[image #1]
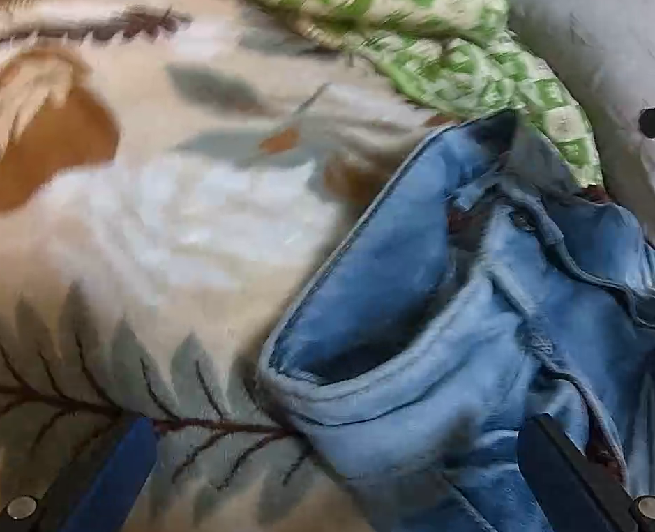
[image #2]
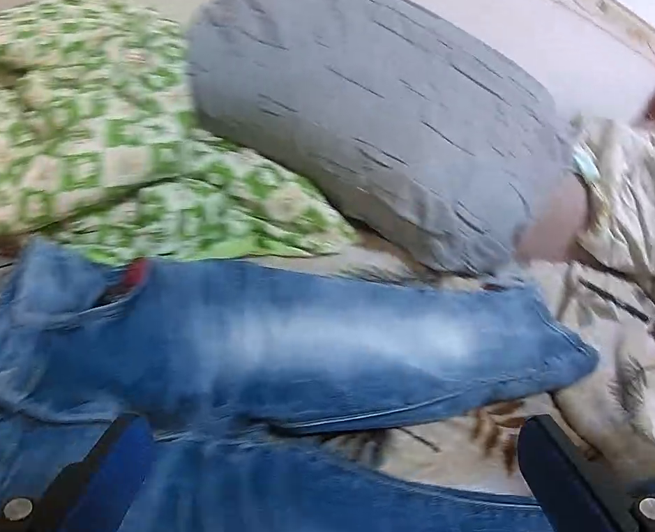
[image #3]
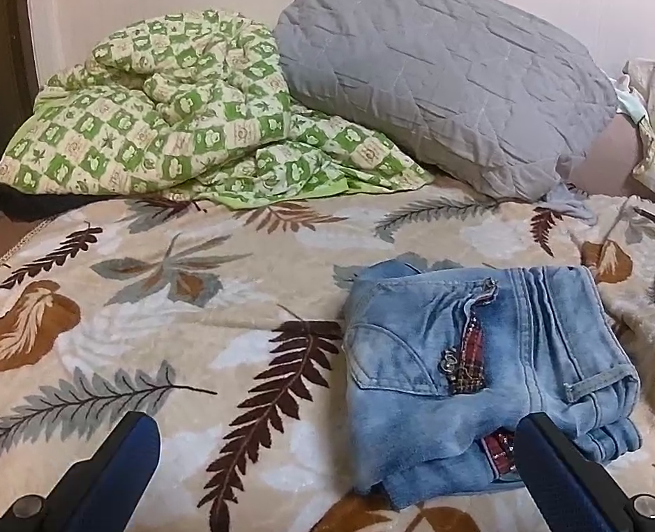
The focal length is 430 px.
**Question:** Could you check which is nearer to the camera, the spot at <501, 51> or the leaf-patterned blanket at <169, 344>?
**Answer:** The leaf-patterned blanket at <169, 344>

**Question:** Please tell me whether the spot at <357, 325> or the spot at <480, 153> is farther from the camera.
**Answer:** The spot at <480, 153>

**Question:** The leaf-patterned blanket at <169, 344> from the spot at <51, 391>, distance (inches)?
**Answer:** 4.6 in

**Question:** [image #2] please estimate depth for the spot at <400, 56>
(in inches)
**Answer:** 20.5 in

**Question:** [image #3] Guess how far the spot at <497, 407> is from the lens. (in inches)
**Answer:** 8.7 in

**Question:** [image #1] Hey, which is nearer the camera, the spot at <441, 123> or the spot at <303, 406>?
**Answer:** The spot at <303, 406>

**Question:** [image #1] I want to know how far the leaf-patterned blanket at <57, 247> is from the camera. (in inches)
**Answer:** 4.7 in

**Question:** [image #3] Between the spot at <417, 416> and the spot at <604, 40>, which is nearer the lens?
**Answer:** The spot at <417, 416>

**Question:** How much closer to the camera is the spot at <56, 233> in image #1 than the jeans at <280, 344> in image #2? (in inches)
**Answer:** 8.1 in

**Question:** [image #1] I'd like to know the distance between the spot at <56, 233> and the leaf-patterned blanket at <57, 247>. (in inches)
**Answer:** 0.2 in

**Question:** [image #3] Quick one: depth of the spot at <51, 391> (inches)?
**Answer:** 11.7 in

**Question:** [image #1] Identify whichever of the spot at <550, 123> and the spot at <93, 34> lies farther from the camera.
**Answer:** The spot at <550, 123>

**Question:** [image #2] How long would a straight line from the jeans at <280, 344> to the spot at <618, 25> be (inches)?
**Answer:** 42.2 in

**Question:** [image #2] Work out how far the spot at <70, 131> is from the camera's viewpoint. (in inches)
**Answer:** 14.7 in

